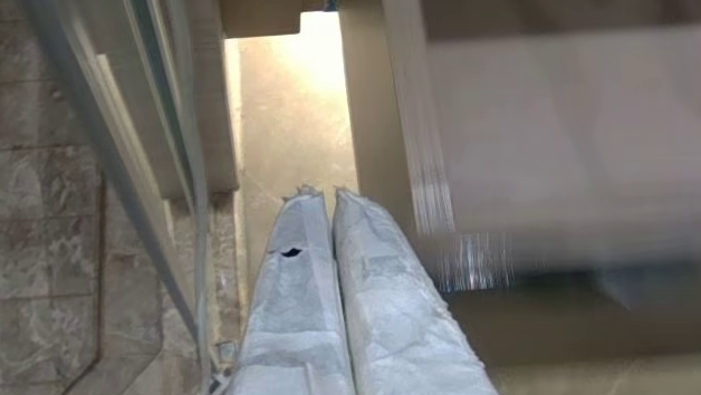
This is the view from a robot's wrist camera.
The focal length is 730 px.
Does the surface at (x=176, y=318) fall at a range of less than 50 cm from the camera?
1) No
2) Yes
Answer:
2) Yes
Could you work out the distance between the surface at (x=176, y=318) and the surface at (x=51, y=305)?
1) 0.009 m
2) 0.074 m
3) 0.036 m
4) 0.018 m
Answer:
3) 0.036 m
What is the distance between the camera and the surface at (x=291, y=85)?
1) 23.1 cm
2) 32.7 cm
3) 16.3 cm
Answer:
1) 23.1 cm
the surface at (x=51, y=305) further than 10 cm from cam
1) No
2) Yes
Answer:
2) Yes
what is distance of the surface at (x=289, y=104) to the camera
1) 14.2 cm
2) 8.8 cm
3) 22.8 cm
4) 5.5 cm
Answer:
3) 22.8 cm
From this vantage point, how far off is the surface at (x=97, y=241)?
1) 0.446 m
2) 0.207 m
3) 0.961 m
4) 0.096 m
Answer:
2) 0.207 m
